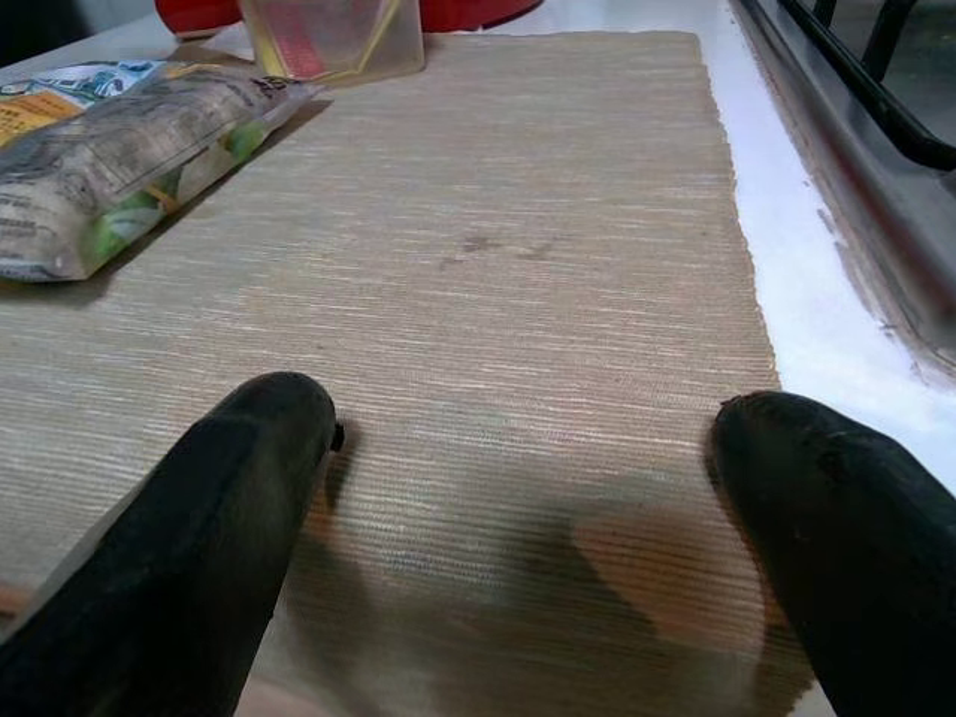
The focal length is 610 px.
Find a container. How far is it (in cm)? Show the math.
Pixel: (330, 41)
Edge pixels: (253, 41), (421, 41)
Span in pixels = 421 − 253 = 168 px
Physical span ≈ 8.1 cm
Depth = focal length × physical span / span in pixels = 610 × 8.1 / 168 = 29.4 cm
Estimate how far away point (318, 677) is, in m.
0.097
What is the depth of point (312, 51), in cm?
29.7
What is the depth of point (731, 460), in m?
0.094
